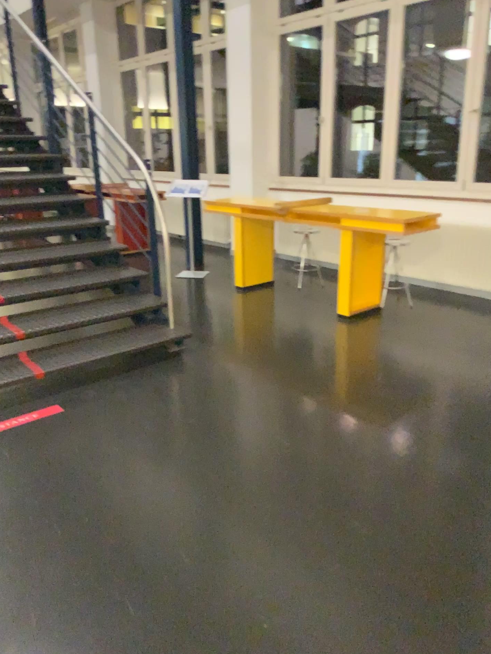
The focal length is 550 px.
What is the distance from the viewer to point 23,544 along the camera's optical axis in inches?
81.4

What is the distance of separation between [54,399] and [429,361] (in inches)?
94.9

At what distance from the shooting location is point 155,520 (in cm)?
218

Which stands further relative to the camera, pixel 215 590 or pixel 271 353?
pixel 271 353

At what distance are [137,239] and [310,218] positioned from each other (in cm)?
147

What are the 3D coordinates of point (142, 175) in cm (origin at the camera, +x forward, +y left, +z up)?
(385, 73, 108)

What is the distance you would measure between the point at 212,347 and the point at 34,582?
2.27 meters

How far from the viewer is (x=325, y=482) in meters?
2.39

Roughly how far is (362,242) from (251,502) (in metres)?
2.89

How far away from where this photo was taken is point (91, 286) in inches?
160

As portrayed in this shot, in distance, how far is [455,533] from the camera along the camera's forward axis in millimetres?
2072

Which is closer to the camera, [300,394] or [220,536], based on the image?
[220,536]

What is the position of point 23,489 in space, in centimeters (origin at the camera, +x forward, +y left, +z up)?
(238, 96, -71)

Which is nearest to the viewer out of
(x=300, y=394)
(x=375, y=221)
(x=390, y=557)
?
(x=390, y=557)

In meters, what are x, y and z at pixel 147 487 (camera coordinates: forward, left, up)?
(2.39, 0.43, -0.70)

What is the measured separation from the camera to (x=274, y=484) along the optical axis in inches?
93.9

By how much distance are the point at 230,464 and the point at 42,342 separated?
170 cm

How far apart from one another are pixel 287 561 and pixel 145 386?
1.71 m

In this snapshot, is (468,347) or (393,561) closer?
(393,561)

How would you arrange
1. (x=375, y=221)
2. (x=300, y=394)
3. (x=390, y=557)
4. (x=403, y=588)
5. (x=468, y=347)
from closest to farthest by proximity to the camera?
(x=403, y=588), (x=390, y=557), (x=300, y=394), (x=468, y=347), (x=375, y=221)

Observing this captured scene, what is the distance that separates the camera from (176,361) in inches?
149

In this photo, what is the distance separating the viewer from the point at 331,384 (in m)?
3.36

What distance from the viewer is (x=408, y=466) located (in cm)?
249
